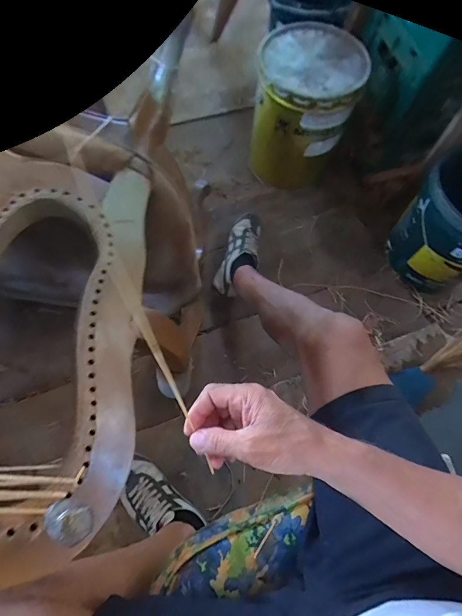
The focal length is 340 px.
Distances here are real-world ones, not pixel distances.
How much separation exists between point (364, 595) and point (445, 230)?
2.545ft

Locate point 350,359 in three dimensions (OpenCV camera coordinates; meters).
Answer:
(0.178, 0.077, 0.499)

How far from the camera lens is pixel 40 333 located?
0.911 metres

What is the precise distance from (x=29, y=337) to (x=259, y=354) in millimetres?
617

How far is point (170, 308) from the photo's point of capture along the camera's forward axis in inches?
33.28

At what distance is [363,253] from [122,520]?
38.30 inches

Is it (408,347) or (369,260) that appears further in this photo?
(369,260)

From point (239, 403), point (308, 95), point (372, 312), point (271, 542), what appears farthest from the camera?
point (372, 312)

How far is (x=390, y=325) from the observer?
0.958 m

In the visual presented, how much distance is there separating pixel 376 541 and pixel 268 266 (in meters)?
0.877

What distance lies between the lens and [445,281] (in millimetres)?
960

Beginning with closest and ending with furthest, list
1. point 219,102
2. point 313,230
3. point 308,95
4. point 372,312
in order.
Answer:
point 308,95 → point 372,312 → point 313,230 → point 219,102

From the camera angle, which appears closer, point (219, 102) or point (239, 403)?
point (239, 403)

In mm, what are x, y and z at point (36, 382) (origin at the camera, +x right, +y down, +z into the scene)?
(-492, 188, 850)

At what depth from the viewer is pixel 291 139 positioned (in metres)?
0.983

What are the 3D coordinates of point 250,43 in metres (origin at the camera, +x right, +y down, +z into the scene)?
(0.077, -1.033, 1.314)

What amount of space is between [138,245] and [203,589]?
450mm

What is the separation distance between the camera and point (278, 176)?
1085mm

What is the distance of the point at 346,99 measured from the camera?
861 mm

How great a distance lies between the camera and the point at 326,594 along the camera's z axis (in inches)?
14.34

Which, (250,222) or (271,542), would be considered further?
(250,222)

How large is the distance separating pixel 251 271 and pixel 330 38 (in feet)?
2.333

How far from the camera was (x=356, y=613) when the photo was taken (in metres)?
0.338
